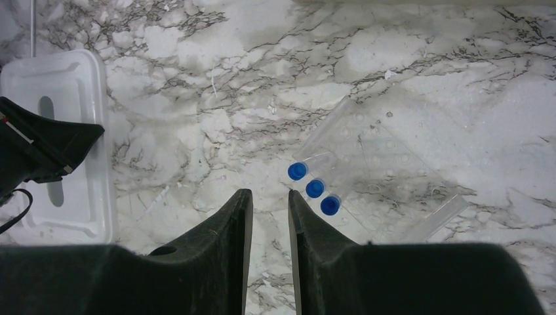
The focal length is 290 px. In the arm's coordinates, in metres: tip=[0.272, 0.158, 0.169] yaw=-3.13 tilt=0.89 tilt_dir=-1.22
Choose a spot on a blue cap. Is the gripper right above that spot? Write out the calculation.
Blue cap: at (297, 168)
Going straight down, the gripper lands at: (332, 170)
Gap right in the image ≈ -0.007 m
Gap up in the image ≈ 0.008 m
Image right, in the arm's axes = (cos(yaw), sin(yaw)) = (cos(-3.13), sin(-3.13)) = (-1.000, -0.012)
Image up, in the arm's axes = (-sin(yaw), cos(yaw)) = (0.012, -1.000)
Move = gap right * image right + gap up * image up = -0.007 * (-1.000, -0.012) + 0.008 * (0.012, -1.000) = (0.007, -0.008) m
Target = tip + move = (0.272, 0.158) + (0.007, -0.008) = (0.279, 0.150) m
Length of the move = sqrt(0.007^2 + (-0.008)^2) = 0.011 m
Lined up (within 0.02 m)? 0.011 < 0.02, so yes
